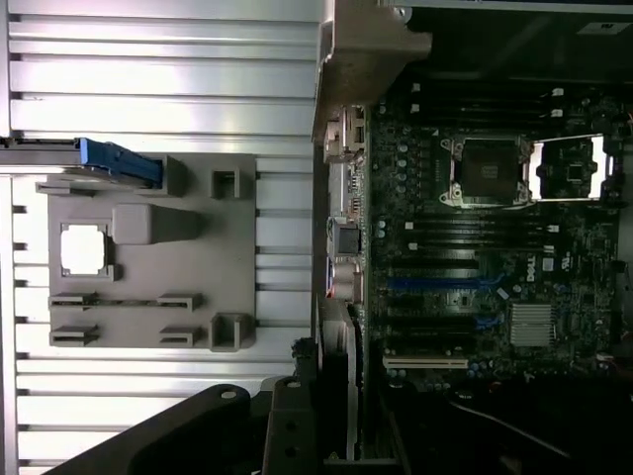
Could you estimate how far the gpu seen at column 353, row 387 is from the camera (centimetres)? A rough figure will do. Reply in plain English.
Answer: Somewhere near 12 cm.
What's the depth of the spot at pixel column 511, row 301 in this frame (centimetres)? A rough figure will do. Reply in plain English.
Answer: 41 cm from the camera.
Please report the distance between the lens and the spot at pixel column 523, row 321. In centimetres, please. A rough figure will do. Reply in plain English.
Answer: It's roughly 40 cm from the lens.
